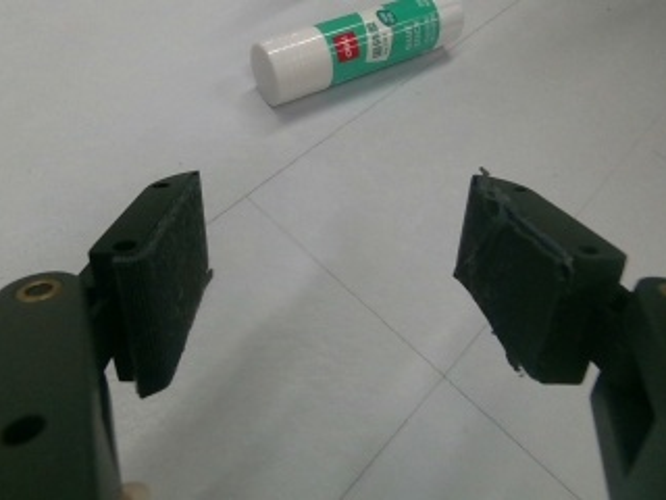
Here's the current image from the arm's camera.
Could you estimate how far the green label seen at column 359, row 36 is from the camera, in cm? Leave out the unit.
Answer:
18.4
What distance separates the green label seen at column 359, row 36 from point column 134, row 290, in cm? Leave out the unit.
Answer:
15.1
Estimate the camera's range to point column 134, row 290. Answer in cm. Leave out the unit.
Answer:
7.5
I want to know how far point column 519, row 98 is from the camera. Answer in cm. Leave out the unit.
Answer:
21.0
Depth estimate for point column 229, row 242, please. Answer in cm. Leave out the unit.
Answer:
15.8
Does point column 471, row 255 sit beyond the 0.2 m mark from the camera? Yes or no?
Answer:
no
